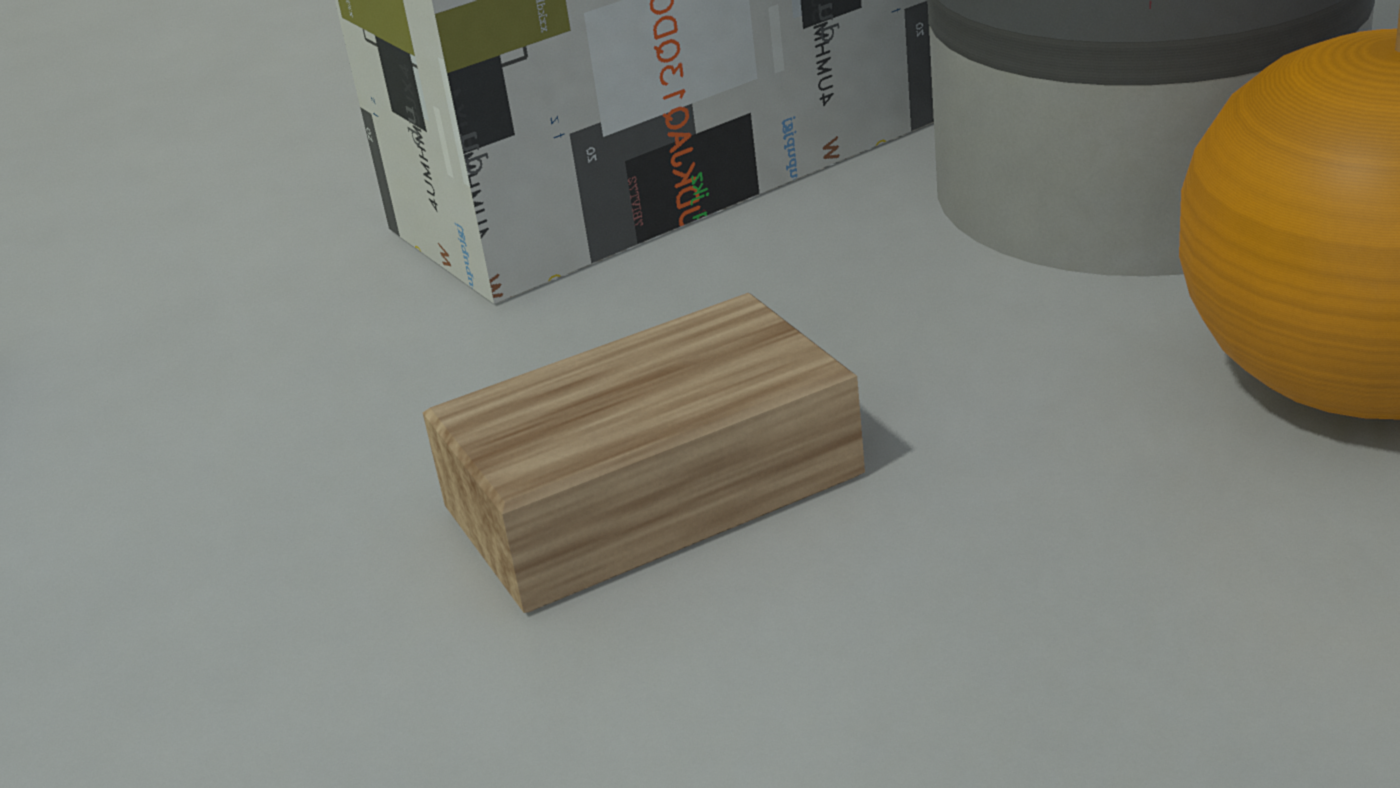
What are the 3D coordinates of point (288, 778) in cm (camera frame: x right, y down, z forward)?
(-5.9, 5.5, 24.5)

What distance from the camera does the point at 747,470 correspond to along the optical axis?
0.277 meters

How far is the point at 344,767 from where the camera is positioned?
0.245 meters

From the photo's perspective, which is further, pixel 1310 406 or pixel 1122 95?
pixel 1122 95

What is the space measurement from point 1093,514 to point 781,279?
3.97 inches

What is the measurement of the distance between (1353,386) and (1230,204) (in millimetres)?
34

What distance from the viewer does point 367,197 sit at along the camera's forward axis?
41.3 cm

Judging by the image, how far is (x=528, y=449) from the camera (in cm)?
27.0

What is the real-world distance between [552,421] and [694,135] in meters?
0.114

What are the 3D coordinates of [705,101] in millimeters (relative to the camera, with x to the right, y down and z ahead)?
(1, -63, 369)

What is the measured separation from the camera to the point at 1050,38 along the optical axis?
0.319 metres

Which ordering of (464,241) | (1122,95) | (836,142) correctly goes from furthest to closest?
1. (836,142)
2. (464,241)
3. (1122,95)

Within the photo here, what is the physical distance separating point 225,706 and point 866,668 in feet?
0.317

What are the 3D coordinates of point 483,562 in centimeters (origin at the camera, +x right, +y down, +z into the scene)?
(-3.6, 2.8, 28.3)

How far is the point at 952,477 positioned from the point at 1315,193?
7.3 cm

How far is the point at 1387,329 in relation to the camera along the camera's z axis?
0.257 m

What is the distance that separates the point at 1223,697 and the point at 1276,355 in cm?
6.2

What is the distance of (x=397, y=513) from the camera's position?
298 mm

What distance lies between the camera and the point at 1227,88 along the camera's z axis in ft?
1.037

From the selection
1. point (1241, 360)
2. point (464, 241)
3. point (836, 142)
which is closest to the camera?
point (1241, 360)

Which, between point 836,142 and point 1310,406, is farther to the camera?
point 836,142

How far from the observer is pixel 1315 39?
31.7cm
